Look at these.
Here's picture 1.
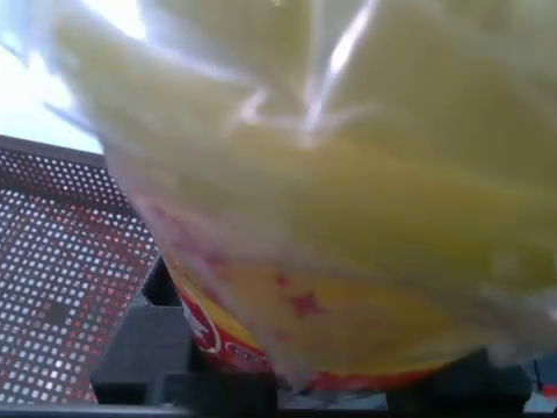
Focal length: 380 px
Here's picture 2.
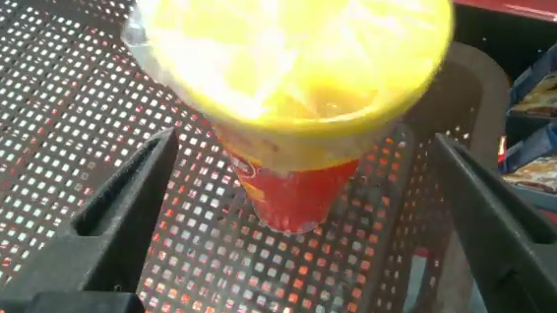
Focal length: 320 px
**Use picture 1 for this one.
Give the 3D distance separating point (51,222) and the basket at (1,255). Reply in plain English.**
As the crow flies, point (51,222) to the basket at (1,255) is 6.6 centimeters.

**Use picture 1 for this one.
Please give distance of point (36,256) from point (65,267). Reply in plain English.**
distance from point (36,256) to point (65,267) is roughly 3.9 centimeters

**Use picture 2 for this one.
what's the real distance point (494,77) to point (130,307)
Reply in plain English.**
distance from point (494,77) to point (130,307) is roughly 24.3 centimeters

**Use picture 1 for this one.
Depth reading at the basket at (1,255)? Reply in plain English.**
From where the picture was taken, the basket at (1,255) is about 42.9 centimeters away.

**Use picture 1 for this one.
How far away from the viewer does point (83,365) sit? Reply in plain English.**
The distance from the camera to point (83,365) is 38.9 centimeters.

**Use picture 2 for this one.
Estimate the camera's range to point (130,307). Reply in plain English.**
The camera sees point (130,307) at a depth of 6.5 centimeters.

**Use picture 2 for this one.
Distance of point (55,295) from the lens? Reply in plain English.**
From the lens, point (55,295) is about 6.3 centimeters away.

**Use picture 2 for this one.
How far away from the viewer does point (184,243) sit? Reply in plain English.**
The camera is separated from point (184,243) by 26.3 centimeters.

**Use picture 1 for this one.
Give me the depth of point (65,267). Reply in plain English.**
In camera coordinates, point (65,267) has a depth of 43.2 centimeters.

